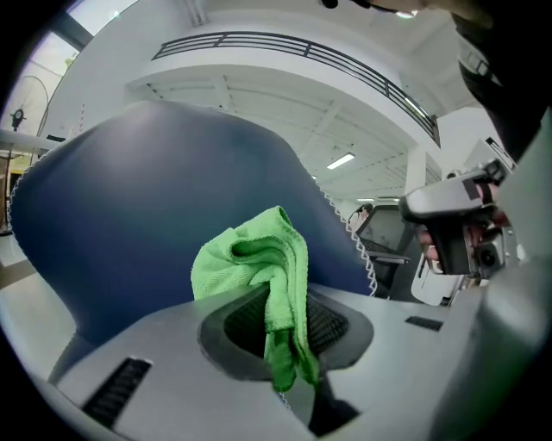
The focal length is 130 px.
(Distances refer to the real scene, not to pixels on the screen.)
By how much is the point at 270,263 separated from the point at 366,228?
1.08 meters

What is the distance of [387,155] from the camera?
7.578 ft

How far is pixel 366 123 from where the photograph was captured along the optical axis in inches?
67.62

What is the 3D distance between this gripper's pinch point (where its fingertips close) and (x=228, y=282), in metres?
0.05

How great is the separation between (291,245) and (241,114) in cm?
346.2

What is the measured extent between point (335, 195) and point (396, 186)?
280.9cm

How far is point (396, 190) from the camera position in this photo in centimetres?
383.5

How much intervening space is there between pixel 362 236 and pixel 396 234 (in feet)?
0.89

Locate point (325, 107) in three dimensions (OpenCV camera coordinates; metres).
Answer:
(0.795, -1.925, 1.714)

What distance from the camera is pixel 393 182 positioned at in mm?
3343

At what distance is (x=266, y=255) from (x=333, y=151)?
3.86 meters

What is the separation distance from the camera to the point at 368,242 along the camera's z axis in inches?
32.14

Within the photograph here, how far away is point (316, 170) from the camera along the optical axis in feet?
16.24

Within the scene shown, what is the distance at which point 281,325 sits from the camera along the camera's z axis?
76 mm

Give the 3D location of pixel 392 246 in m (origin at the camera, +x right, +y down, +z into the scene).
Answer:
(0.688, 0.159, 0.635)

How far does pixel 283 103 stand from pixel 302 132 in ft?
2.95

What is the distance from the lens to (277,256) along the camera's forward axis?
9.3cm

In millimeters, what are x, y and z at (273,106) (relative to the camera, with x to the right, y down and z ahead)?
(-89, -2181, 2003)

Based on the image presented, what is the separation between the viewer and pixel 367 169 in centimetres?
332.7
